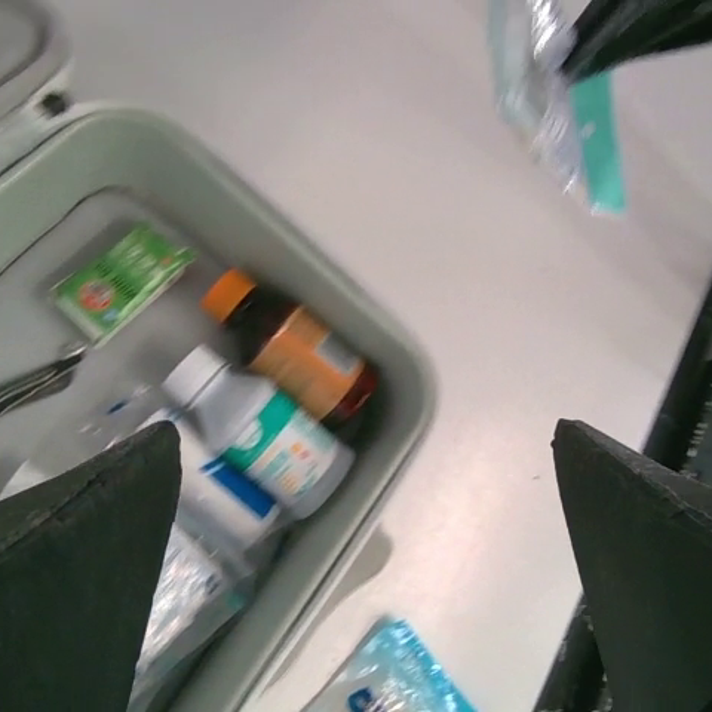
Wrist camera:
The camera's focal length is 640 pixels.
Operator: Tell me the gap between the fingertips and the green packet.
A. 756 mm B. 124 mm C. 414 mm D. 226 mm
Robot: D. 226 mm
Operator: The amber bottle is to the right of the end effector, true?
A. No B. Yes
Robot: A. No
